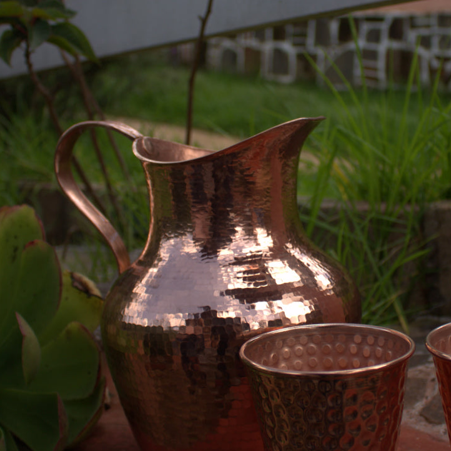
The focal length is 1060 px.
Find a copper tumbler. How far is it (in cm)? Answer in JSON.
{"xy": [330, 432], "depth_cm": 58.4}
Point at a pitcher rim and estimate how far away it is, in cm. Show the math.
Location: (217, 152)
Edge pixels: (138, 158), (324, 119)
Span in pixels = √((324 - 138)² + (158 - 119)²) = 190 px
Real span ≈ 11.9 cm
Depth = focal length · real span / span in pixels = 1060 · 11.9 / 190 = 66.4 cm
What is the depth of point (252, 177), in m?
0.666
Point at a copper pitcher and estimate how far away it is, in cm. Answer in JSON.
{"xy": [209, 297], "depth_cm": 65.1}
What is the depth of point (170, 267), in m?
0.671
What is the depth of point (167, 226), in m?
0.684
